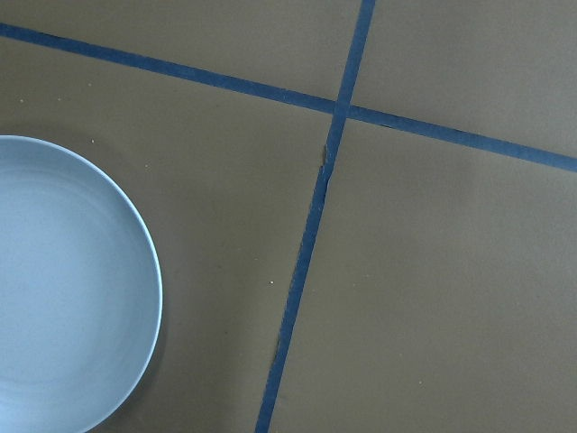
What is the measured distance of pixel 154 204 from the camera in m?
0.32

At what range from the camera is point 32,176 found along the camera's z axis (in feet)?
1.04

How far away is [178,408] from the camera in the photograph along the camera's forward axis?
328mm

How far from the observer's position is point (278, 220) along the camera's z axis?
1.055 feet

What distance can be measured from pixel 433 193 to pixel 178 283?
209 millimetres

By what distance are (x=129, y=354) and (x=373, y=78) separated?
0.28m

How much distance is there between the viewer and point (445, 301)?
1.052 feet

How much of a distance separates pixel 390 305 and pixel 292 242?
90 millimetres

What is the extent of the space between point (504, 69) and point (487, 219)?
0.11 metres

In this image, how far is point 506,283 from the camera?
31.9 centimetres

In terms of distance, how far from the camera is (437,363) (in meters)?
0.32

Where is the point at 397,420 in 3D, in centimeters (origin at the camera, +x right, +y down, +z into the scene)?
(8.4, 16.0, 32.4)

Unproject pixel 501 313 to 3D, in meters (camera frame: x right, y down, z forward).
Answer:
(0.163, 0.076, 0.320)

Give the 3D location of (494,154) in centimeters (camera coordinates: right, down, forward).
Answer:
(15.5, -4.6, 31.6)

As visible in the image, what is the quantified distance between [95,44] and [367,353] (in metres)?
0.32

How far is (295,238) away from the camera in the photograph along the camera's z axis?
0.32 metres

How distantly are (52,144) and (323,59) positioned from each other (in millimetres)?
208

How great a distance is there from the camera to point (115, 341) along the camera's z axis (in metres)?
0.32
